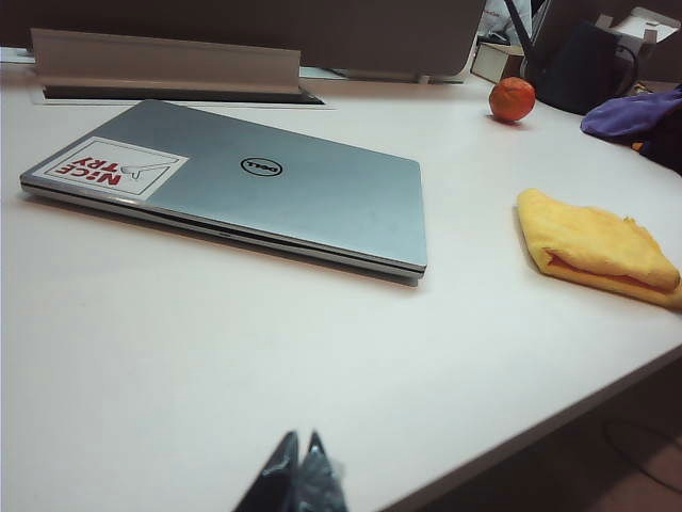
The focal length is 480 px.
Q1. am i left of the laptop at pixel [246, 188]
True or false?
A1. false

Q2. How much more must the gripper move forward for its fingers to be level with the laptop at pixel [246, 188]? Tell me briefly.
A2. 33.8 cm along the approach axis.

